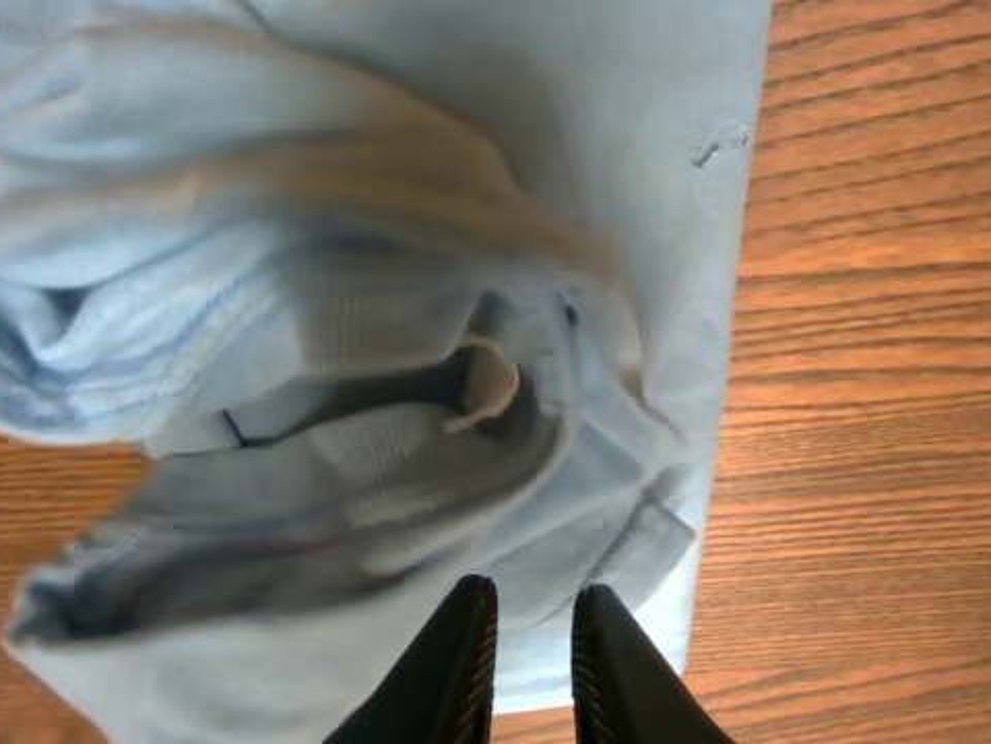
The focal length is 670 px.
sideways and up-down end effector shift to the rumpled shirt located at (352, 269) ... left: 4 cm, up: 3 cm
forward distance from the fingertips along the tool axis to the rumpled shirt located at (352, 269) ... 7 cm
